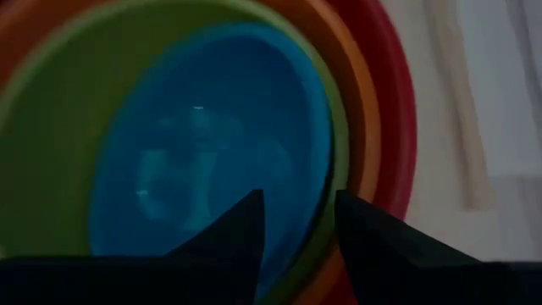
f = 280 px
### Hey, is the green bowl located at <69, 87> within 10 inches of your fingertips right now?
yes

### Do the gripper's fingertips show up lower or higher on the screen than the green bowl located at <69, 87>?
lower

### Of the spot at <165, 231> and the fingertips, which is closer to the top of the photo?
the fingertips

